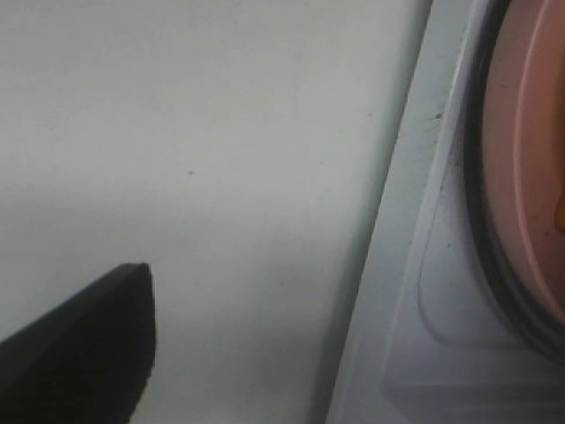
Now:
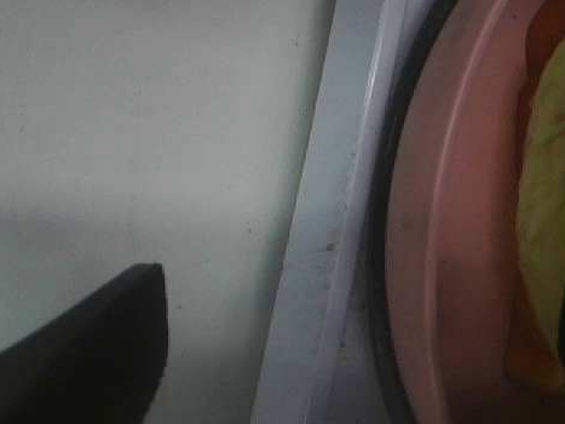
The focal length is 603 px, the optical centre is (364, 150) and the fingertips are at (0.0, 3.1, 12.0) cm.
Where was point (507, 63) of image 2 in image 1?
out of view
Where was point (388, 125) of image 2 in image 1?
[484, 37]
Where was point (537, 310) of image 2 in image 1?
out of view
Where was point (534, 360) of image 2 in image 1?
out of view
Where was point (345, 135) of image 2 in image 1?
[453, 37]
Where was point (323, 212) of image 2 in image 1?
[433, 93]
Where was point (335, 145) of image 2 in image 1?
[444, 47]
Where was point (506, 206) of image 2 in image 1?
out of view
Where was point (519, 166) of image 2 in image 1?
out of view
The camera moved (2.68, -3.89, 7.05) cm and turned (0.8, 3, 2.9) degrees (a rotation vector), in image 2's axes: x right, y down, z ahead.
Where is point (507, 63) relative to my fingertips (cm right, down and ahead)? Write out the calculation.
In image 1: out of view, so can't triangulate
Depth by eye ≈ 18.4 cm
Right of the camera = (x - centre x) · depth / focal length = (507 - 364) · 18.4 / 603 = 4.4 cm
Down from the camera = (y - centre y) · depth / focal length = (63 - 150) · 18.4 / 603 = -2.7 cm
From the fingertips = (right, down, depth) - fingertips = (4.4, -2.7, 18.4) - (0.0, 3.1, 12.0) = (4.4, -5.8, 6.4) cm
Between the fingers? no
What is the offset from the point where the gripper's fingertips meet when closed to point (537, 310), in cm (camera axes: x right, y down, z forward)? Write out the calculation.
In image 1: out of view, so can't triangulate
Depth by eye ≈ 17.4 cm
Right of the camera = (x - centre x) · depth / focal length = (537 - 364) · 17.4 / 603 = 5.0 cm
Down from the camera = (y - centre y) · depth / focal length = (310 - 150) · 17.4 / 603 = 4.6 cm
From the fingertips = (right, down, depth) - fingertips = (5.0, 4.6, 17.4) - (0.0, 3.1, 12.0) = (5.0, 1.5, 5.4) cm
Between the fingers? no
